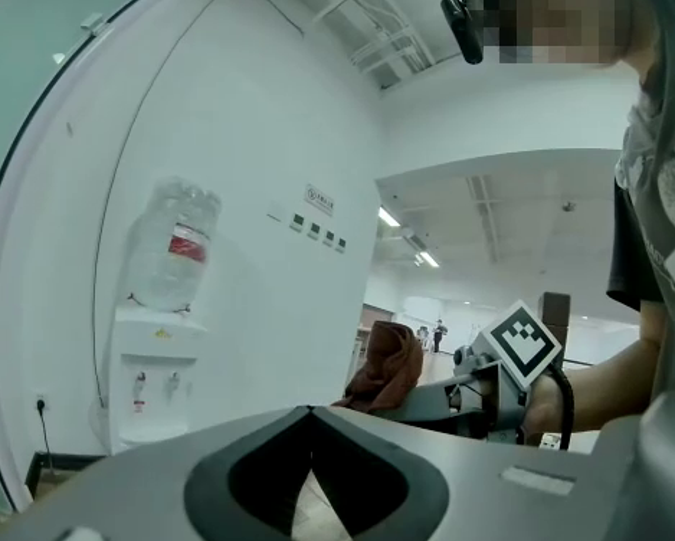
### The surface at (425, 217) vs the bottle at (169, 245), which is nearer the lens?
The bottle at (169, 245) is closer.

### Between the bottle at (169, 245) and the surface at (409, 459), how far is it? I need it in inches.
29.5 inches

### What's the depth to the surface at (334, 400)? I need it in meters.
Depth: 1.490 meters.

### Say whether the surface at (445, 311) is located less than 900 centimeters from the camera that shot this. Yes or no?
Yes

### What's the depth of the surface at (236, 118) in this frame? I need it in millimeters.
I'd estimate 941 millimeters.

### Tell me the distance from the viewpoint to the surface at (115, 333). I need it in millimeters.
The depth is 397 millimeters.

